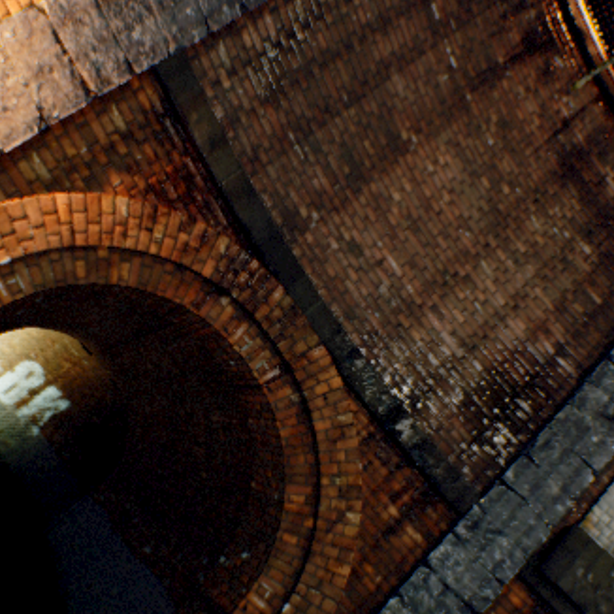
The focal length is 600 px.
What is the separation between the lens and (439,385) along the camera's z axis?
6196 millimetres

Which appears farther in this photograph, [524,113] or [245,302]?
[524,113]

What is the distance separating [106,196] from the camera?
466cm

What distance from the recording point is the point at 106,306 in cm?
996

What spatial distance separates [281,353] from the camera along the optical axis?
5468 millimetres

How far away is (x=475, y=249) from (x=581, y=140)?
7.09 ft

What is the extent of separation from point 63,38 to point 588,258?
19.4ft

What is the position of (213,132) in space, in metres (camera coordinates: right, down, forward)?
(-0.80, -1.43, 5.20)

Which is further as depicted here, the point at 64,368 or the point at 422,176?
the point at 64,368

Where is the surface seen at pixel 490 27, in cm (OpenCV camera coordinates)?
(195, -297, 713)

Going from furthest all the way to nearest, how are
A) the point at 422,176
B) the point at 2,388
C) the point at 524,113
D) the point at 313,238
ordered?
the point at 2,388, the point at 524,113, the point at 422,176, the point at 313,238

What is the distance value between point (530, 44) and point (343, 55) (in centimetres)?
266

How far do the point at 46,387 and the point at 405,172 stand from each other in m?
15.4

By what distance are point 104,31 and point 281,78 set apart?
1.71 m

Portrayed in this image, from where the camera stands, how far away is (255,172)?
5568mm

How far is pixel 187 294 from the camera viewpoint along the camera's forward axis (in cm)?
522

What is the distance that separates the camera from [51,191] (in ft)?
15.0

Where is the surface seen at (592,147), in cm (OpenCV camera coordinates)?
(336, -183, 777)

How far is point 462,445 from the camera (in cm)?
606

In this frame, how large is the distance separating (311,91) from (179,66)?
1.38 m

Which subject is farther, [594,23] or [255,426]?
[594,23]

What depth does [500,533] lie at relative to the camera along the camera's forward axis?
5.58 m

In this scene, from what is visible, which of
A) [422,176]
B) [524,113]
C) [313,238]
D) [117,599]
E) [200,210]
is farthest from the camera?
[117,599]
